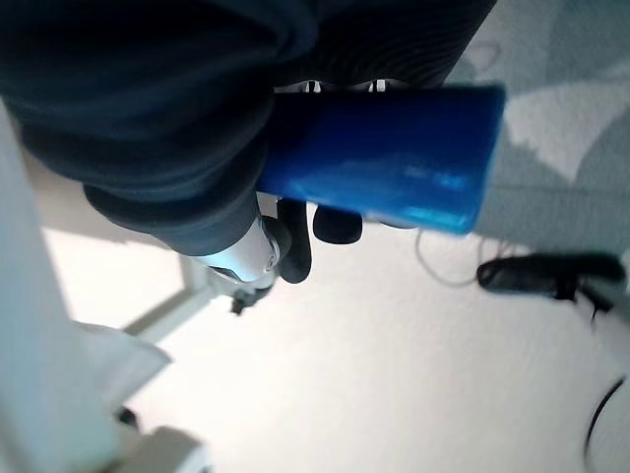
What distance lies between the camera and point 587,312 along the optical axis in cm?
42.8

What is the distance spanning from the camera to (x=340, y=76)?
0.282ft

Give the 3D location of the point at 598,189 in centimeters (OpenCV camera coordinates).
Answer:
(43.8, -9.1, 45.9)

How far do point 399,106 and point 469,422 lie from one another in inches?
32.22

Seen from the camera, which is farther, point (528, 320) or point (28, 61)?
point (528, 320)

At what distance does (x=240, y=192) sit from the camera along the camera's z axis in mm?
73

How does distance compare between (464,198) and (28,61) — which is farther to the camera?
(464,198)

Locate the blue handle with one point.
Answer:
[393, 168]

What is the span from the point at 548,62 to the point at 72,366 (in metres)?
0.618

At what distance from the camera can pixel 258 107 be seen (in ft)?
0.207

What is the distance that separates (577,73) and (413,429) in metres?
0.763

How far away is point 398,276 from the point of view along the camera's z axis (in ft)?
2.088

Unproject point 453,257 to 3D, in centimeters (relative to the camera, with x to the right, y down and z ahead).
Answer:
(28.4, 1.2, 58.1)

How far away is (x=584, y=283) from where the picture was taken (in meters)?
0.473

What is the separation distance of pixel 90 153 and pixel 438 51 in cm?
8.7

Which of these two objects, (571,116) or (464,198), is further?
(571,116)

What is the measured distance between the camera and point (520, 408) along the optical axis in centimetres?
63.7

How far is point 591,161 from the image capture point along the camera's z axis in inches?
17.68
